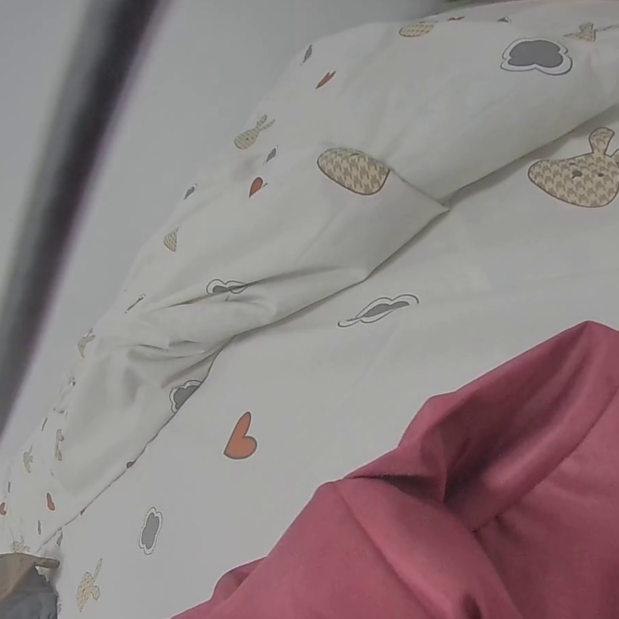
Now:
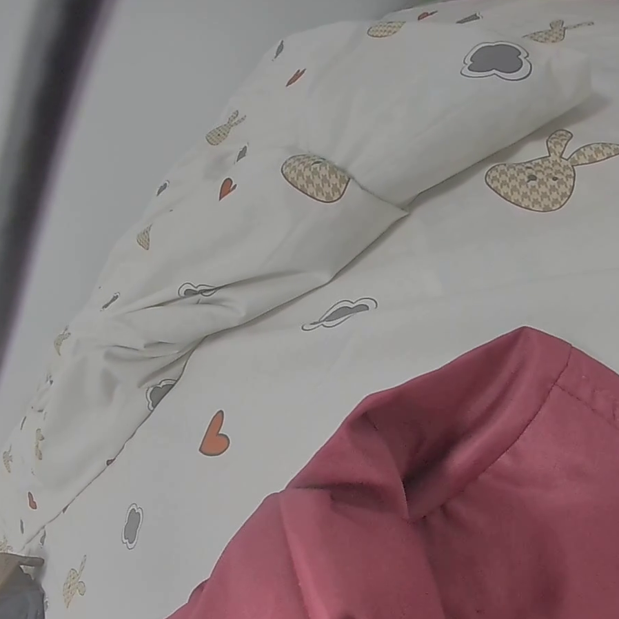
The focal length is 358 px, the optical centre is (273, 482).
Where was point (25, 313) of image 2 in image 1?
[50, 315]
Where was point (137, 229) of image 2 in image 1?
[163, 232]
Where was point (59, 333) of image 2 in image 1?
[84, 336]
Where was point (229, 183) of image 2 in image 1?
[259, 181]
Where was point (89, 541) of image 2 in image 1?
[106, 544]
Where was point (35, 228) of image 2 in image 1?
[62, 230]
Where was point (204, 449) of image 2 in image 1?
[229, 452]
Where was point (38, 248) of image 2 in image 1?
[65, 250]
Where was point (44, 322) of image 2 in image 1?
[69, 324]
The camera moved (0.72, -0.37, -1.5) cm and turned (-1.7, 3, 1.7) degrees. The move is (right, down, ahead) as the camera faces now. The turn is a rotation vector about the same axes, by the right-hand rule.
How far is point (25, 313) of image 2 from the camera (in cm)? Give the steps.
Same point in image 1: (50, 315)
Lens distortion: too large to triangulate
Estimated depth ~ 73.2 cm
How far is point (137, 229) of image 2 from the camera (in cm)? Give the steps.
Same point in image 1: (163, 232)
Lens distortion: too large to triangulate
Estimated depth ~ 50.7 cm
